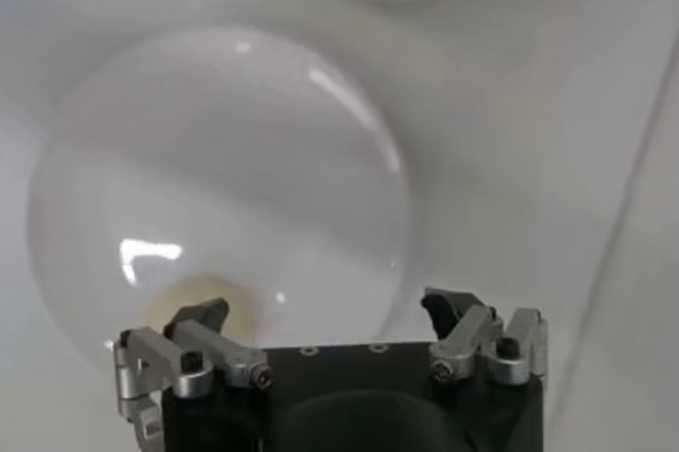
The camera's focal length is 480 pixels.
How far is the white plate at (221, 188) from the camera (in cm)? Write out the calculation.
Actual size ~ 31.6 cm
Opposite edges: (29, 213), (403, 171)
Apparent size = sqrt((403 - 29)**2 + (213 - 171)**2) = 376 px
Depth = focal length * actual size / apparent size = 480 * 31.6 / 376 = 40.3 cm
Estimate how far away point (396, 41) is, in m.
0.443
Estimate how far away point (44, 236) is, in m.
0.389
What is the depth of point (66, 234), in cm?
39.3
